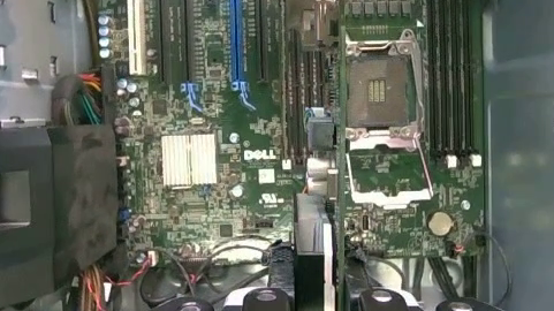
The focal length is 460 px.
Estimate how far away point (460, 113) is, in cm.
38.1
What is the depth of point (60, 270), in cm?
27.3
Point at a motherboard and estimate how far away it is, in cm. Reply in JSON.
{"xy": [227, 111], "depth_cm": 38.0}
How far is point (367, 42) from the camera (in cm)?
37.9
